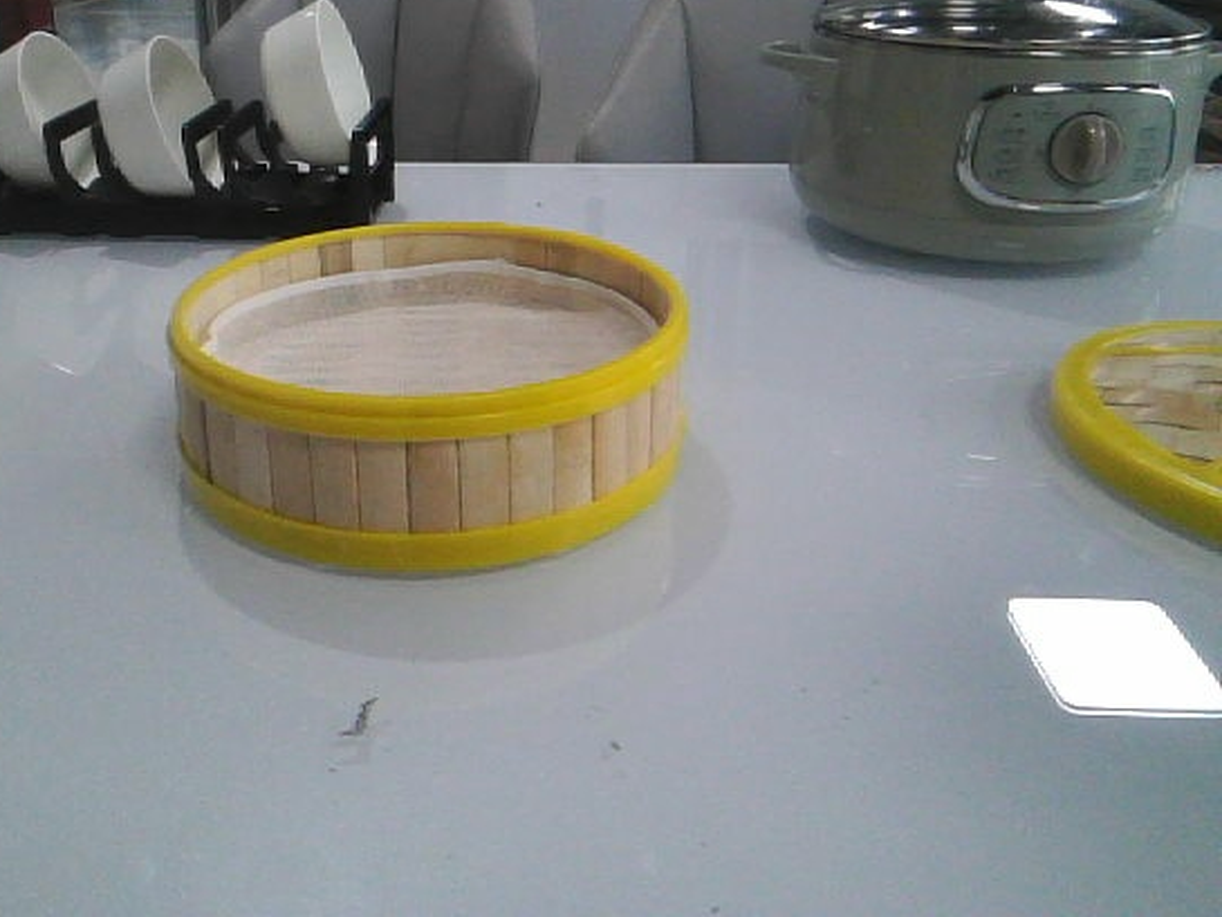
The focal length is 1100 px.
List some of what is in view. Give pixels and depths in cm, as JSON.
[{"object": "yellow woven bamboo steamer lid", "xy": [1142, 404], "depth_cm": 47.1}, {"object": "white steamer liner paper", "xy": [422, 328], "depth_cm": 54.6}, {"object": "green electric cooking pot", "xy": [1068, 151], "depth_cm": 62.4}, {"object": "black dish rack", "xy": [229, 193], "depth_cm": 75.7}]
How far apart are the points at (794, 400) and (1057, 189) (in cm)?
23.4
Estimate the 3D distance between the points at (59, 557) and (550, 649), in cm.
19.2
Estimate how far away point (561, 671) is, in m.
0.36
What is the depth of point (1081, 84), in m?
0.62
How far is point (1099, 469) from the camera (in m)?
0.45
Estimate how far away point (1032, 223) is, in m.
0.65
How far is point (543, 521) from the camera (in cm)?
40.1
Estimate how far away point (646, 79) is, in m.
1.05
